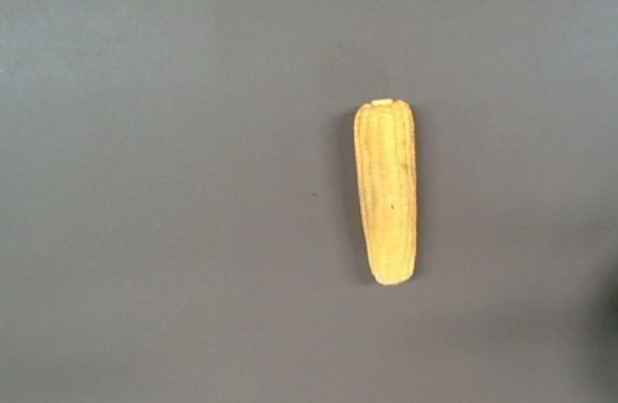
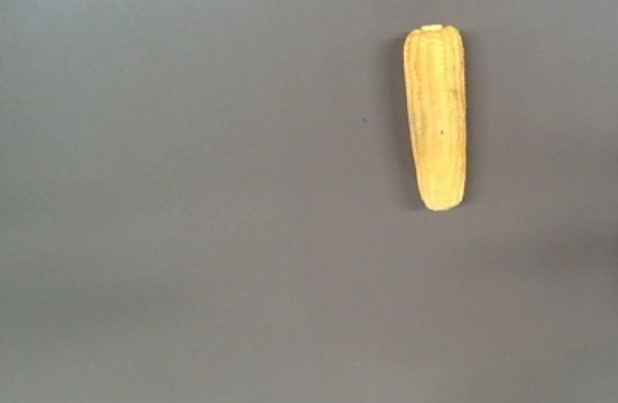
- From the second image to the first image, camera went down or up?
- Up
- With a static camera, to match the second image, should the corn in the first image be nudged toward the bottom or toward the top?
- Toward the top
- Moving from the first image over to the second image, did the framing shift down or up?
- Down
